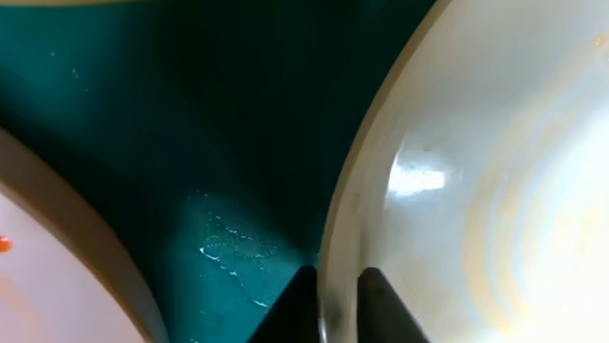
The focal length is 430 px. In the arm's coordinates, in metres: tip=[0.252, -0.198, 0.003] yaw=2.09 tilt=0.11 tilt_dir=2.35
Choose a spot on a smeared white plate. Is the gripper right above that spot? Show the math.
Smeared white plate: pixel (0, 279)
Going straight down, the gripper lands at: (334, 276)
Offset right in the image ~ -0.073 m
Offset up in the image ~ 0.004 m
Image right, in the arm's axes = (cos(yaw), sin(yaw)) = (cos(2.09), sin(2.09)) = (-0.496, 0.868)
Image up, in the arm's axes = (-sin(yaw), cos(yaw)) = (-0.868, -0.496)
Move = offset right * image right + offset up * image up = -0.073 * (-0.496, 0.868) + 0.004 * (-0.868, -0.496) = (0.033, -0.065) m
New position = tip + move = (0.252, -0.198) + (0.033, -0.065) = (0.285, -0.263) m
Distance to move = sqrt(0.033**2 + (-0.065)**2) = 0.073 m
Lined up (within 0.02 m)? 0.073 >= 0.02, so no
